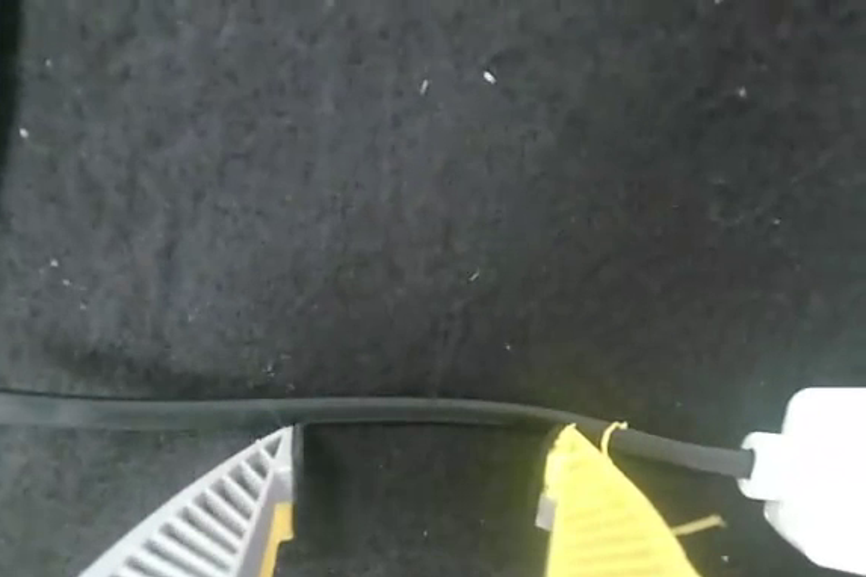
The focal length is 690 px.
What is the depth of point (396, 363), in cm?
11.9
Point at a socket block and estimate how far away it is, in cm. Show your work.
Pixel: (819, 476)
Endpoints: (801, 390), (801, 552)
Size in pixels = 552 - 390 = 162 px
Actual size ≈ 2.7 cm
Distance = focal length * actual size / size in pixels = 690 * 2.7 / 162 = 11.5 cm
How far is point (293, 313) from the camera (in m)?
0.116
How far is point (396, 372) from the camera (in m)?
0.119
